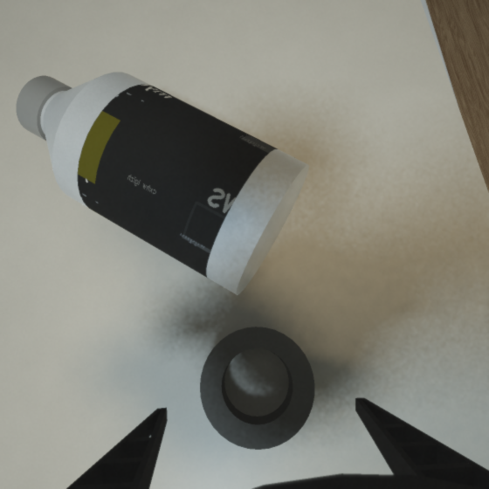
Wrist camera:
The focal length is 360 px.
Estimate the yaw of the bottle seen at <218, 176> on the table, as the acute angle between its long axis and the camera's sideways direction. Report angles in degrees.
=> 30
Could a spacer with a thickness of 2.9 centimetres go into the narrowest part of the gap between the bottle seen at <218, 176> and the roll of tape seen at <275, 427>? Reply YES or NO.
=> NO
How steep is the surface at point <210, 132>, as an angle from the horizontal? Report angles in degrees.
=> 27
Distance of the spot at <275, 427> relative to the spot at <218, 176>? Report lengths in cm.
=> 11.0
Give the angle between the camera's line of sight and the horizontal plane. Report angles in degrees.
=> 74
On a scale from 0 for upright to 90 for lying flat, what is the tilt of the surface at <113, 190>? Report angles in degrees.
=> 44
